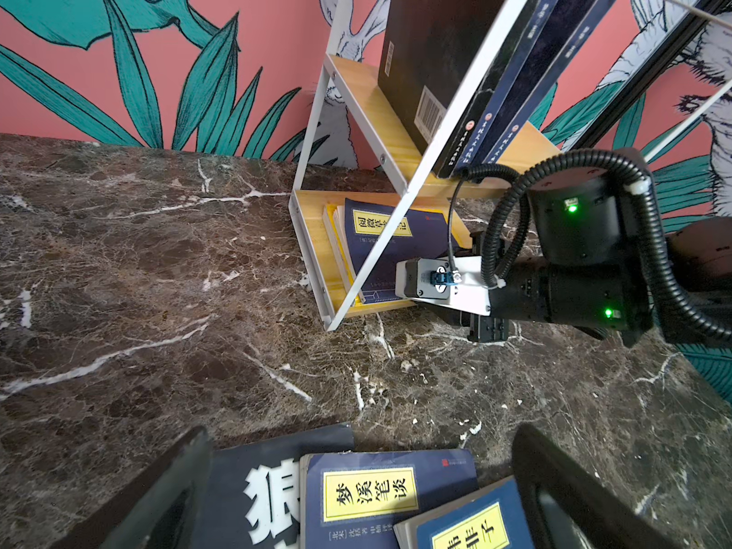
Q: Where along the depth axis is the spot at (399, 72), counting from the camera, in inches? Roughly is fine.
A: The camera is 11 in from the spot at (399, 72).
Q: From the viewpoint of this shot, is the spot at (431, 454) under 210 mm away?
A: nope
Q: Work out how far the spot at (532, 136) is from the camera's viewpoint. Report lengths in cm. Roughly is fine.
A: About 40 cm from the camera.
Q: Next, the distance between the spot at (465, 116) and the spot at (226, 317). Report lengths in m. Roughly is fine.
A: 0.29 m or so.
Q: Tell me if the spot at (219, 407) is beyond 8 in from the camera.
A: yep
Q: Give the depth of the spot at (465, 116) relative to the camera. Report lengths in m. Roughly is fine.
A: That's 0.21 m.
